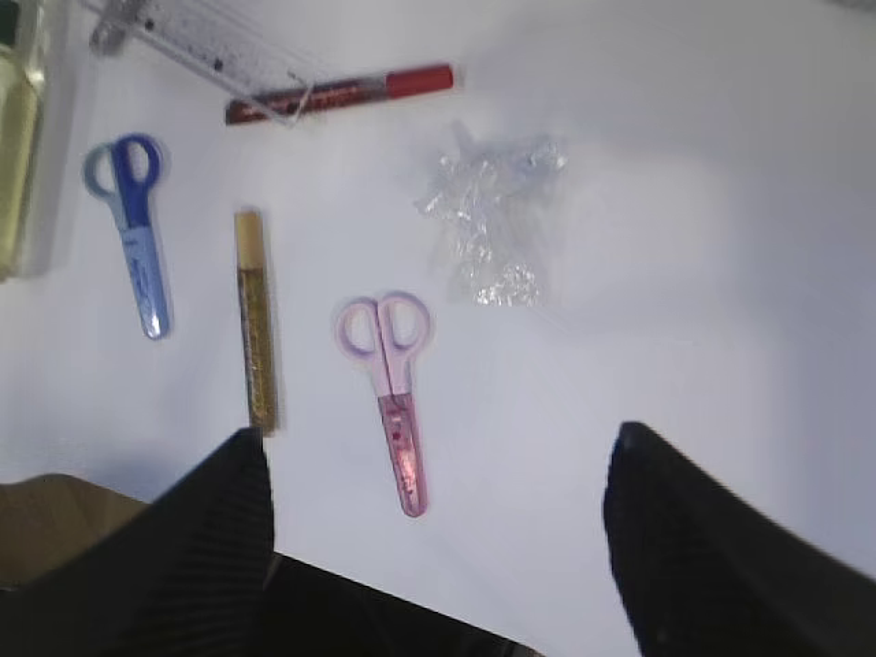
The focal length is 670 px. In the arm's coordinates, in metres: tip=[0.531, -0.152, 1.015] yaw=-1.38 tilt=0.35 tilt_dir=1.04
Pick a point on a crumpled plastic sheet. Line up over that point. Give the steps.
Crumpled plastic sheet: at (490, 219)
Going straight down, the gripper lands at: (546, 267)
Offset right in the image ≈ -0.030 m
Offset up in the image ≈ 0.023 m
Image right, in the arm's axes = (cos(yaw), sin(yaw)) = (cos(-1.38), sin(-1.38)) = (0.190, -0.982)
Image up, in the arm's axes = (-sin(yaw), cos(yaw)) = (0.982, 0.190)
Move = offset right · image right + offset up · image up = -0.030 · (0.190, -0.982) + 0.023 · (0.982, 0.190) = (0.017, 0.034) m
New position = tip + move = (0.531, -0.152) + (0.017, 0.034) = (0.548, -0.118) m
Length of the move = √(0.017² + 0.034²) = 0.038 m
Lined up already (within 0.02 m)? 0.038 ≥ 0.02, so no
